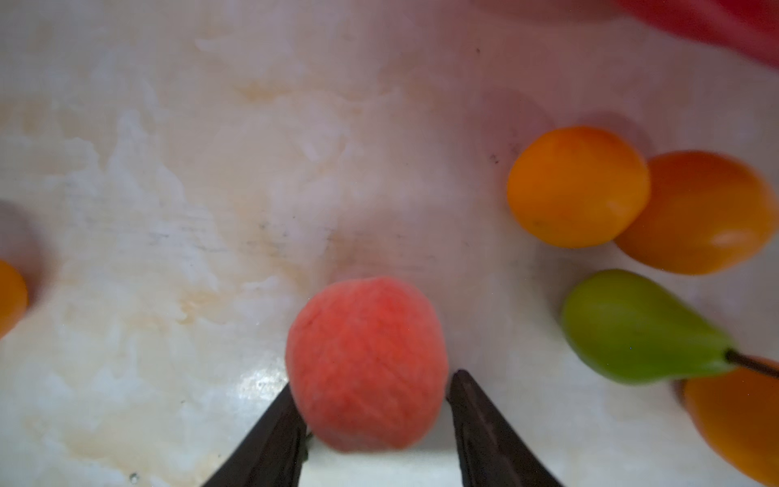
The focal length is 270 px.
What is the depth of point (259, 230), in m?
0.095
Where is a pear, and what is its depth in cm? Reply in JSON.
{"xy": [632, 332], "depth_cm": 7.1}
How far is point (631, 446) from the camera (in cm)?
9.8
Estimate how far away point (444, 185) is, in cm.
9.5
